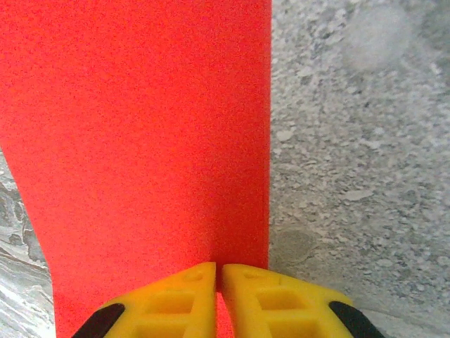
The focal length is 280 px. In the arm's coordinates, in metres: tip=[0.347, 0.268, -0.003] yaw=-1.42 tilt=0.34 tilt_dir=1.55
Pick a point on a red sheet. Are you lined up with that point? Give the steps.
Red sheet: at (135, 109)
Where the gripper would land: (229, 273)
Error right in the image ≈ -0.025 m
Error up in the image ≈ 0.055 m
Image right, in the arm's axes = (cos(yaw), sin(yaw)) = (cos(-1.42), sin(-1.42)) = (0.150, -0.989)
Image up, in the arm's axes = (-sin(yaw), cos(yaw)) = (0.989, 0.150)
Move = error right · image right + error up · image up = -0.025 · (0.150, -0.989) + 0.055 · (0.989, 0.150) = (0.051, 0.033) m
Goal = tip + move = (0.347, 0.268) + (0.051, 0.033) = (0.398, 0.301) m
Distance to move = √(0.051² + 0.033²) = 0.061 m
Lined up (within 0.02 m)? 0.061 ≥ 0.02, so no
